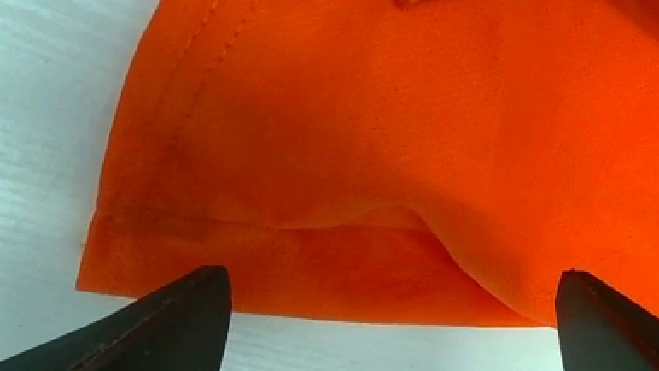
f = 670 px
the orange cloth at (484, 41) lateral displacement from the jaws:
Right: 2cm.
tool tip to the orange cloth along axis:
5cm.
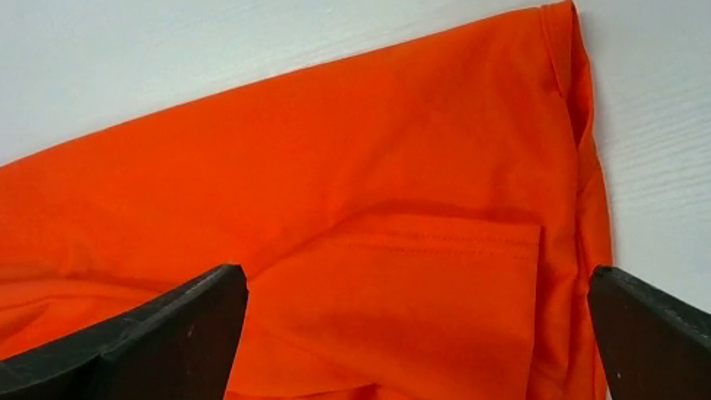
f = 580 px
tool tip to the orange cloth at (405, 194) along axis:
11cm.
